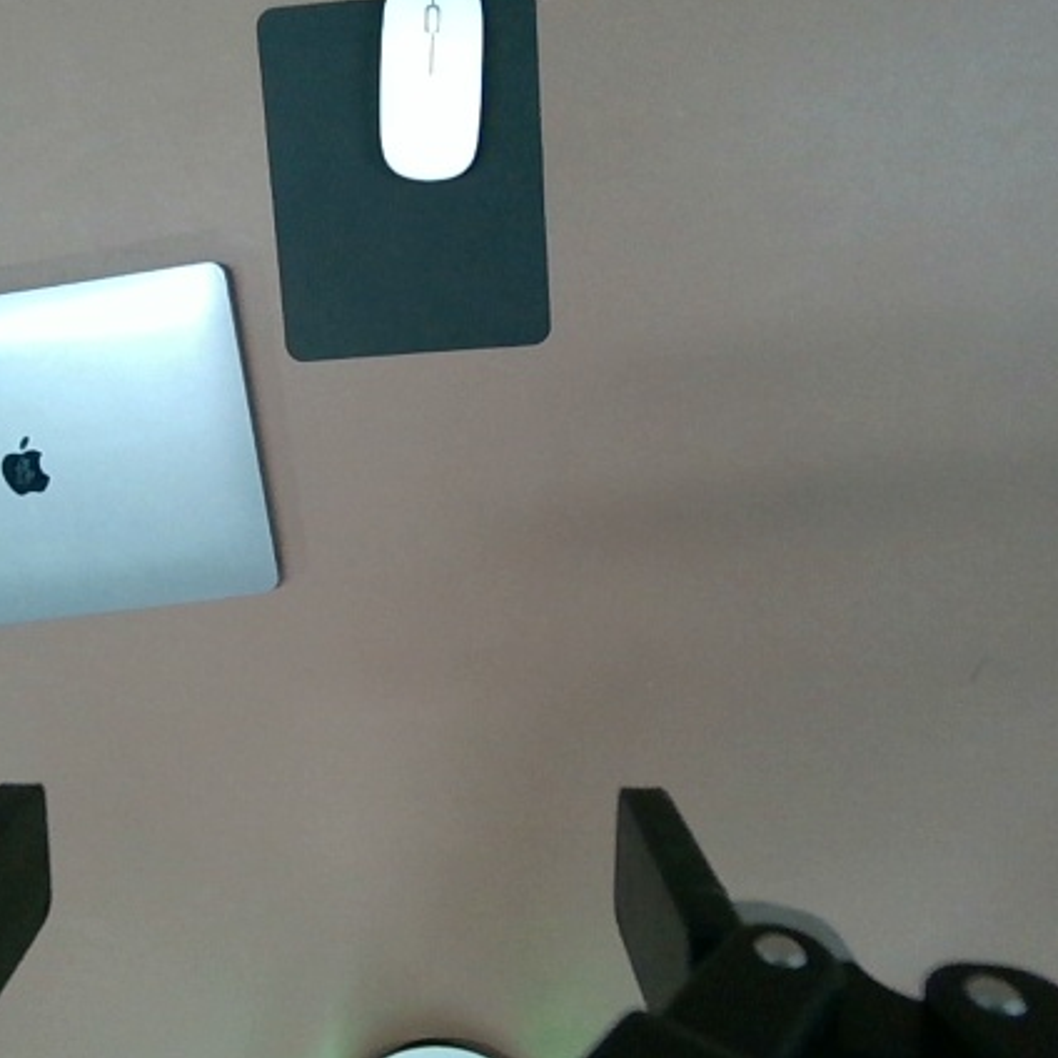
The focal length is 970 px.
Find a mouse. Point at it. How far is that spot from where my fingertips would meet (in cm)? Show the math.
Where the fingertips would meet: at (331, 838), depth ≈ 16.4 cm
Mouse: at (430, 43), depth ≈ 54.6 cm
Forward = object depth - fingertip depth = 54.6 - 16.4 = 38.2 cm
Right of the fingertips ≈ 3.2 cm
Down from the fingertips ≈ -30.5 cm
Straight-line distance = √(forward² + right² + down²) = √(38.2² + 3.2² + (-30.5)²) = 49.0 cm
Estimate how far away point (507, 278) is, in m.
0.594
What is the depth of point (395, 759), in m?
0.661
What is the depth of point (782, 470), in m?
0.612
